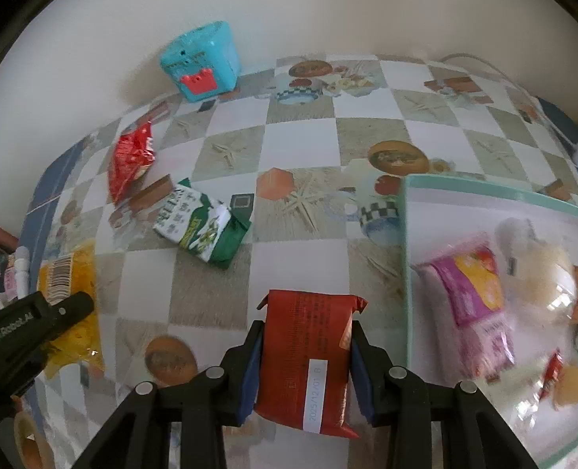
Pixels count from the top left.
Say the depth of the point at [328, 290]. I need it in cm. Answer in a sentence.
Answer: The depth at the point at [328, 290] is 14.8 cm.
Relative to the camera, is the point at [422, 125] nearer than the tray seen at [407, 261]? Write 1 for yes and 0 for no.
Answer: 0
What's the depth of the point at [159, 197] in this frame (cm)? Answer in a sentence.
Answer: Seen from the camera, the point at [159, 197] lies at a depth of 20.9 cm.
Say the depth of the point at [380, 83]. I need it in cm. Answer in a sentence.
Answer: Measured from the camera, the point at [380, 83] is 22.5 cm away.
